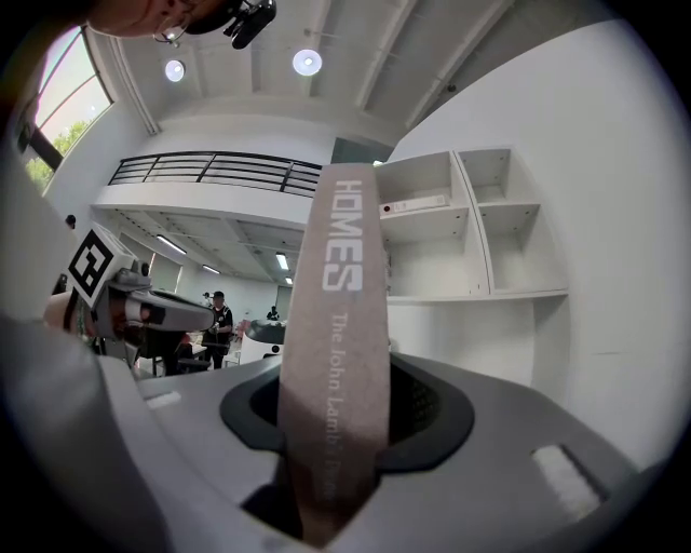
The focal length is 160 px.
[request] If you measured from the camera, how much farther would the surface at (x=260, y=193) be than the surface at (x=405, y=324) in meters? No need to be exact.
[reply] 0.7
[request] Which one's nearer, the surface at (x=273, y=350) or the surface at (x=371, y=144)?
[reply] surface at (x=273, y=350)
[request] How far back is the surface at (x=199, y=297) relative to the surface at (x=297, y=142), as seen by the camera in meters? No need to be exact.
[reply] 2.4
